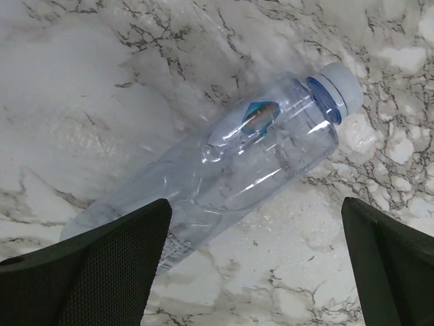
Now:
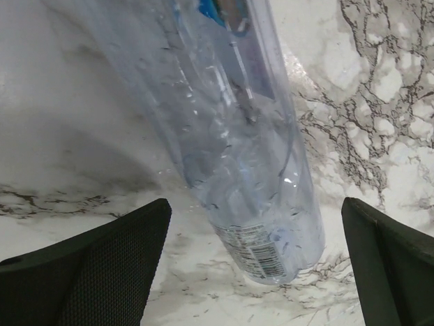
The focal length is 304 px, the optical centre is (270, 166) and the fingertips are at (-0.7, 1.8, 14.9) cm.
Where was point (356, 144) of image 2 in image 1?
[377, 197]
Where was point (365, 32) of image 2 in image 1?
[377, 113]
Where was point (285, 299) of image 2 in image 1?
out of view
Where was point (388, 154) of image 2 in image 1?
[407, 207]
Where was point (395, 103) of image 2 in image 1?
[410, 165]
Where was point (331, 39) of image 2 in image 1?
[350, 119]
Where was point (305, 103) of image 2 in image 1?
[332, 164]
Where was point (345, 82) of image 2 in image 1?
[363, 149]
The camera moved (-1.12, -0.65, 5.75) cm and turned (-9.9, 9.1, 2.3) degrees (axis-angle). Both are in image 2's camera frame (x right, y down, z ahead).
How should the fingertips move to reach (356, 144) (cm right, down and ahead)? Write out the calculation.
Same point in image 1: (377, 197)
Lens distortion: small
With the camera's turn undone = (377, 197) rotated by (9.9, -9.1, -2.3) degrees = (325, 141)
Disparity in x = 325 - 356 = -31 px
Pixels from centre = 325 - 270 = 55 px
Depth = (focal length * move right - pixels from centre * move ahead) / disparity = (304 * (-1.12) - 55 * 5.75) / (-31) = (-340.48 - 316.25) / (-31) = -656.73 / (-31) = 21.2 cm
Right of the camera = (x - centre x) * depth / focal length = (356 - 270) * 21.2 / 304 = 6.0 cm
Down from the camera = (y - centre y) * depth / focal length = (144 - 166) * 21.2 / 304 = -1.5 cm
From the fingertips = (right, down, depth) - fingertips = (6.0, -1.5, 21.2) - (-0.7, 1.8, 14.9) = (6.7, -3.3, 6.3) cm
Would closing now pinch that exact spot? no
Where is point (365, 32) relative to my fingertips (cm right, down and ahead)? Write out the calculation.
Same point in image 1: (377, 113)
Lens distortion: small
With the camera's turn undone = (377, 113) rotated by (9.9, -9.1, -2.3) degrees = (326, 57)
Disparity in x = 326 - 365 = -39 px
Pixels from centre = 326 - 270 = 56 px
Depth = (focal length * move right - pixels from centre * move ahead) / disparity = (304 * (-1.12) - 56 * 5.75) / (-39) = (-340.48 - 322) / (-39) = -662.48 / (-39) = 17.0 cm
Right of the camera = (x - centre x) * depth / focal length = (365 - 270) * 17.0 / 304 = 5.3 cm
Down from the camera = (y - centre y) * depth / focal length = (32 - 166) * 17.0 / 304 = -7.5 cm
From the fingertips = (right, down, depth) - fingertips = (5.3, -7.5, 17.0) - (-0.7, 1.8, 14.9) = (6.0, -9.3, 2.1) cm
Would closing now pinch that exact spot? no
